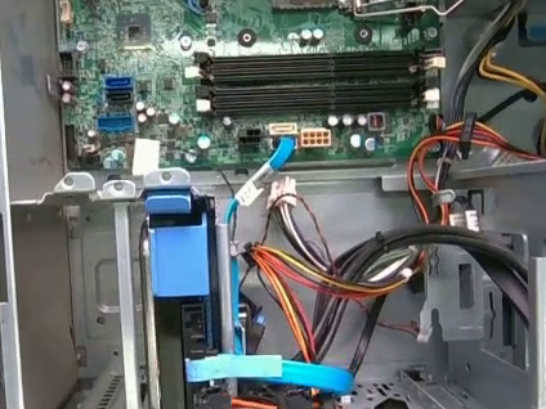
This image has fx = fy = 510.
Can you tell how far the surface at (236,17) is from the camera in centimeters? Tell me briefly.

The distance between the lens and the surface at (236,17) is 33.4 centimeters.

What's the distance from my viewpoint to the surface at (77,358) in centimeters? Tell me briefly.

Along the camera's viewing axis, the surface at (77,358) is 33.0 centimeters out.

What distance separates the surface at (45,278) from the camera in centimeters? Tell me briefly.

The surface at (45,278) appears at a camera distance of 27.6 centimeters.

